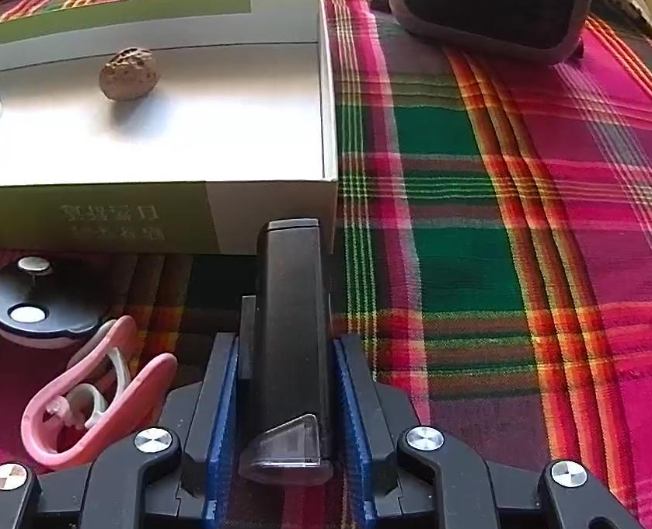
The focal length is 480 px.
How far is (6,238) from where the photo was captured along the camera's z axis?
0.486 ft

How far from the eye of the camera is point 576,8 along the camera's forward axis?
0.198 metres

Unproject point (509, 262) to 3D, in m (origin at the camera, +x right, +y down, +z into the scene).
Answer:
(0.065, 0.000, 0.161)

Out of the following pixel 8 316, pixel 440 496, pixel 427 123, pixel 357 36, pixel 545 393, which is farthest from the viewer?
pixel 357 36

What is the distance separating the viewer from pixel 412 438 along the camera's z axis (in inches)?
3.17

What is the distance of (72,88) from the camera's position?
216 mm

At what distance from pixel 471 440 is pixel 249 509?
0.206 ft

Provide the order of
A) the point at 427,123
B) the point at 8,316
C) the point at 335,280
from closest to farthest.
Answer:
the point at 8,316
the point at 335,280
the point at 427,123

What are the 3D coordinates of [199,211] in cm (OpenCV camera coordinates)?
(-3.8, -1.6, 13.8)

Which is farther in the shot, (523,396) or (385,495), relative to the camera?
(523,396)

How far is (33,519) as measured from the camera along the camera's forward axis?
5.7 centimetres

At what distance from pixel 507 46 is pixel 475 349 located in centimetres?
17.7

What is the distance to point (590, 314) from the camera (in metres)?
0.149

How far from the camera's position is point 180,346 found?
0.453 ft

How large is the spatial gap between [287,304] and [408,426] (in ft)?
0.136

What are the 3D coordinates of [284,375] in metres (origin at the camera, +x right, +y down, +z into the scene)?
(-0.009, 0.024, 0.101)

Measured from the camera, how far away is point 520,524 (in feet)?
0.220

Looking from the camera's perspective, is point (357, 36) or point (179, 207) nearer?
point (179, 207)

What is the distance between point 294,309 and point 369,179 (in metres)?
0.087

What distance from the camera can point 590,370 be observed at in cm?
13.6

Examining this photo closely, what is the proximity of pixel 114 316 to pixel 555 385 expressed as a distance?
5.52 inches

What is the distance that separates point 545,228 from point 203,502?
0.506ft
